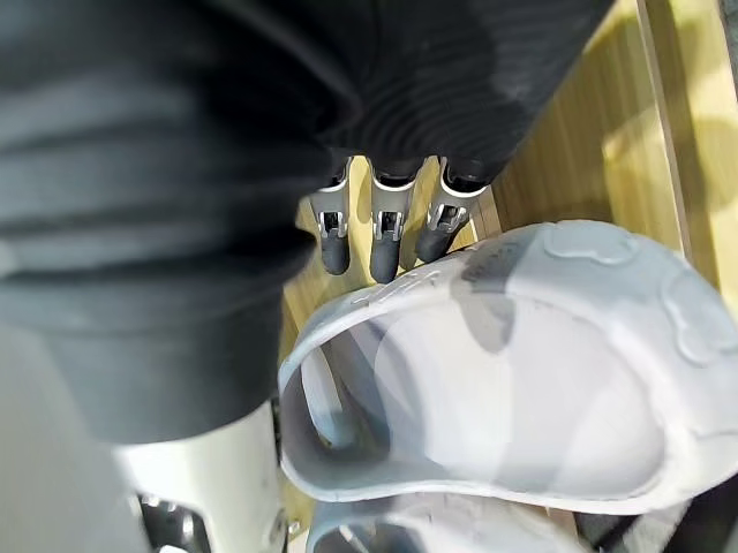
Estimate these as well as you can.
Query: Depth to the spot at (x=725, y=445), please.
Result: 10.3 centimetres.
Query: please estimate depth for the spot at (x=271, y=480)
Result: 7.0 centimetres.
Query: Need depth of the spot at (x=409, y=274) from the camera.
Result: 14.7 centimetres.
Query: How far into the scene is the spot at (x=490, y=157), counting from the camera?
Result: 8.7 centimetres.
